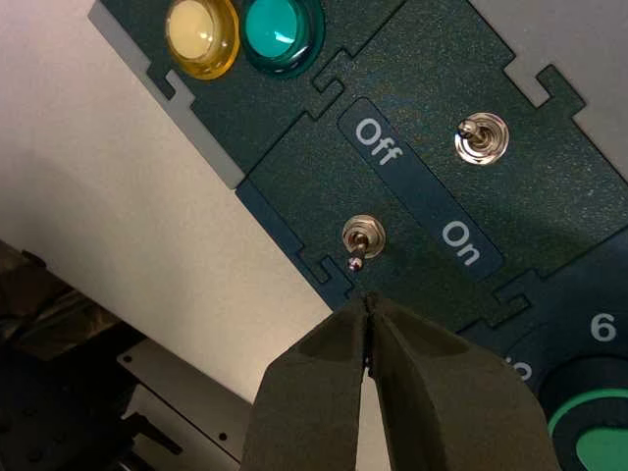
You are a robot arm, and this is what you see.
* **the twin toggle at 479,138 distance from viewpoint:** 0.137 metres
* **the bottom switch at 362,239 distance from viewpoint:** 0.162 metres
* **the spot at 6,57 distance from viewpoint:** 0.318 metres
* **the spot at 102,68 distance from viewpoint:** 0.286 metres
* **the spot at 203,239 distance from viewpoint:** 0.290 metres
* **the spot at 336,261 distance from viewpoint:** 0.170 metres
